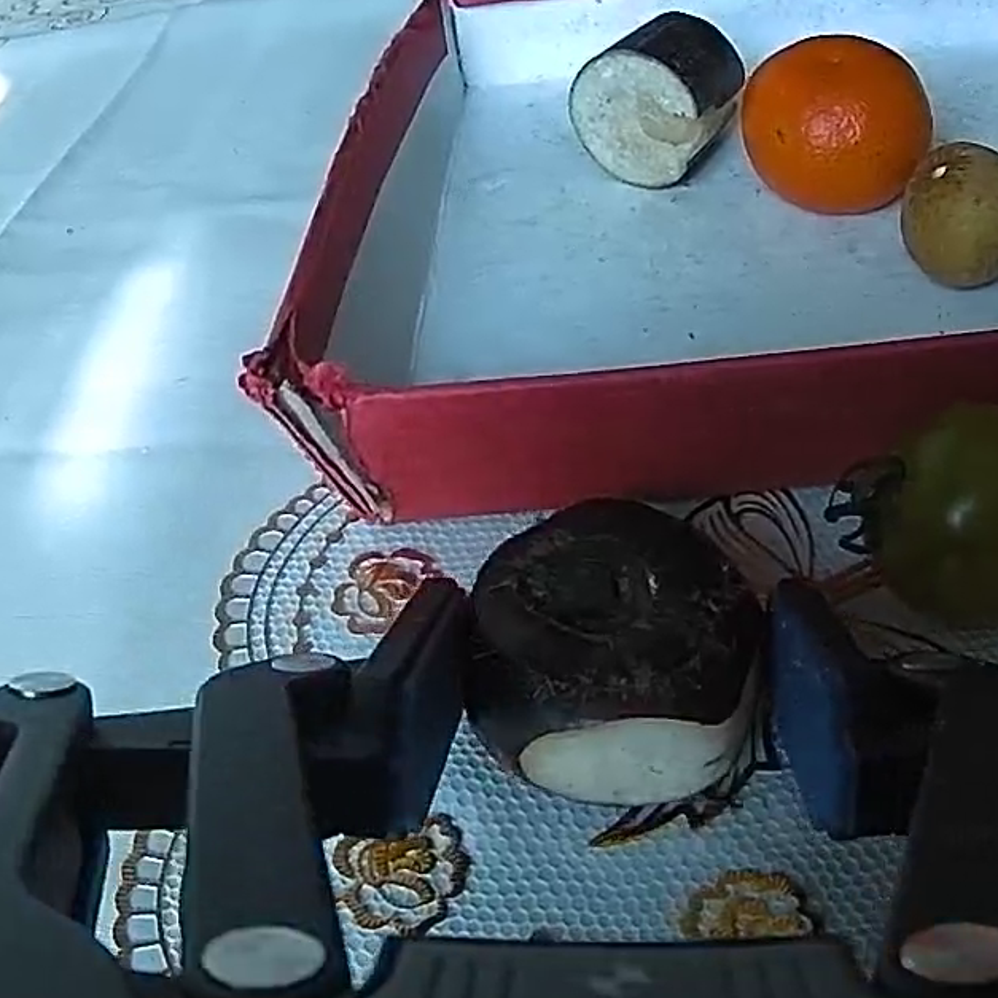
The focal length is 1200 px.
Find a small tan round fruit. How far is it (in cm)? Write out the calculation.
Position in the image: (968, 214)
Opposite edges: (966, 142), (966, 288)
Size in pixels = 288 - 142 = 146 px
True size ≈ 2.9 cm
Depth = focal length × true size / size in pixels = 1200 × 2.9 / 146 = 23.8 cm
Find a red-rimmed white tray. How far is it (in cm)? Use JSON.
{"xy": [500, 328], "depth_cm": 24.3}
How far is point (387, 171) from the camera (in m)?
0.264
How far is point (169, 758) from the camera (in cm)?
9.2
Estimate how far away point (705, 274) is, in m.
0.254
